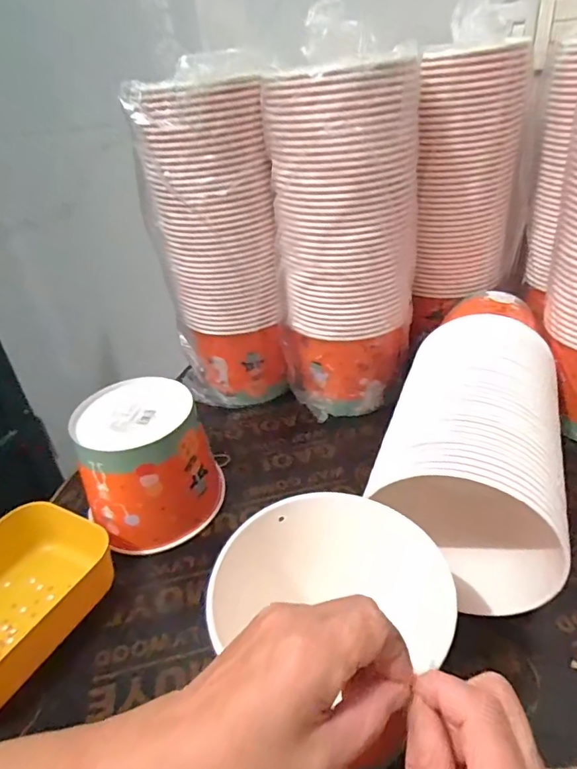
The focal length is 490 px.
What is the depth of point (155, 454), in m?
0.488
